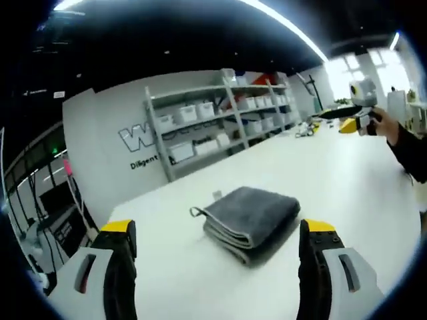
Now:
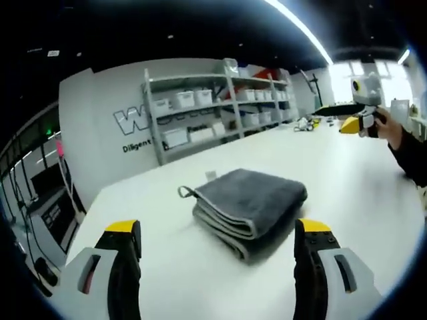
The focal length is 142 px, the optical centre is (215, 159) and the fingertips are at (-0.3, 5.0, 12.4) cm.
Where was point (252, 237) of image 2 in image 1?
[250, 247]
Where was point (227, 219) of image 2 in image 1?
[230, 233]
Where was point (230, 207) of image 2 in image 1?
[233, 223]
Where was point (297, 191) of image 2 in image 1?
[289, 206]
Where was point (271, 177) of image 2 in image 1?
[269, 193]
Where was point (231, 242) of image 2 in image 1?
[235, 251]
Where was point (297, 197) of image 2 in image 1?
[290, 210]
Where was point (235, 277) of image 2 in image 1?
[238, 278]
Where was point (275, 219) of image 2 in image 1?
[268, 232]
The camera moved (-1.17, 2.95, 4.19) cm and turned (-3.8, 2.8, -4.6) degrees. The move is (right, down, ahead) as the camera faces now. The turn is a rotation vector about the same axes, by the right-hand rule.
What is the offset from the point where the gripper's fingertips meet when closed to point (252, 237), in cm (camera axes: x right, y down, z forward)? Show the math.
Match in image 1: (250, 247)
Lens distortion: significant, but it mostly cancels in the depth
Corrected for the turn = (250, 247) rotated by (3.8, -2.8, 4.6) degrees = (235, 236)
Parallax in x = 235 - 252 = -17 px
Pixels from centre = 235 - 215 = 20 px
Depth = (focal length * move right - pixels from centre * move ahead) / parallax = (142 * (-1.17) - 20 * 4.19) / (-17) = (-166.14 - 83.8) / (-17) = -249.94 / (-17) = 14.7 cm
Right of the camera: about 4.4 cm
Down from the camera: about 9.3 cm
From the fingertips = (right, down, depth) - fingertips = (4.4, 9.3, 14.7) - (-0.3, 5.0, 12.4) = (4.7, 4.3, 2.3) cm
Between the fingers? no
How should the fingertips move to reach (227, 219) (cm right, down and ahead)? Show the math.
Match in image 1: (230, 233)
Lens distortion: too large to triangulate
Depth by eye: about 19.0 cm
Right of the camera: about 1.6 cm
Down from the camera: about 8.6 cm
From the fingertips = (right, down, depth) - fingertips = (1.6, 8.6, 19.0) - (-0.3, 5.0, 12.4) = (1.9, 3.6, 6.6) cm
Between the fingers? no
